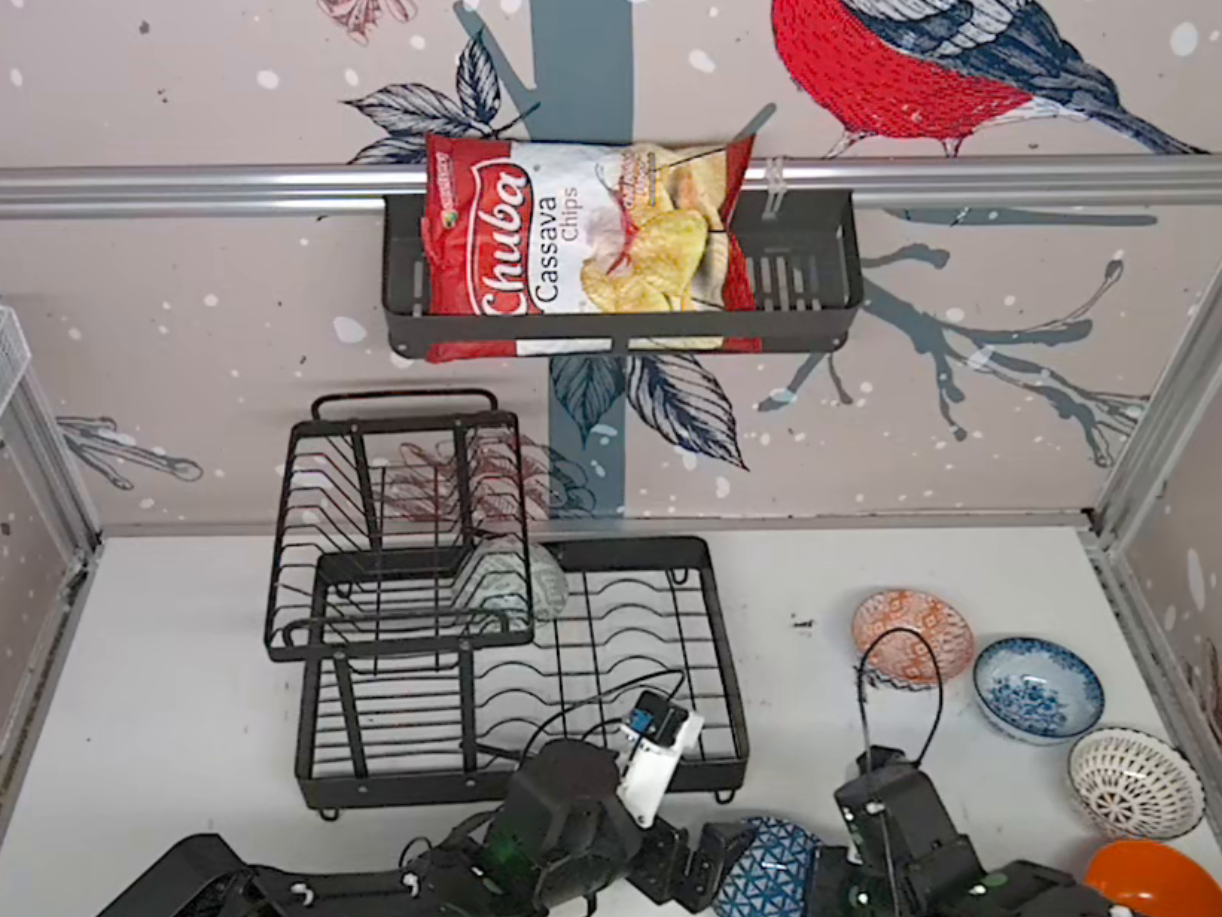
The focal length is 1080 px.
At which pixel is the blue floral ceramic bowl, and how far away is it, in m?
(1036, 685), 1.077 m
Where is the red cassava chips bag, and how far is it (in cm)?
(514, 229), 90.9 cm
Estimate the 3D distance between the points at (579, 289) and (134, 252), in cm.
44.8
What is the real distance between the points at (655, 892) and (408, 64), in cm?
71.0
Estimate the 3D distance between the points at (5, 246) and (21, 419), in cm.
18.7
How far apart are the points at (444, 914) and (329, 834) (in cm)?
39.5
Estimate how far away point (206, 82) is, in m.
0.924
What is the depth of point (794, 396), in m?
1.178
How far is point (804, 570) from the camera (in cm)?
122.2
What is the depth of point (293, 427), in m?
0.990
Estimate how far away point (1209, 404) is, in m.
1.127
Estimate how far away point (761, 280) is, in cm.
97.3
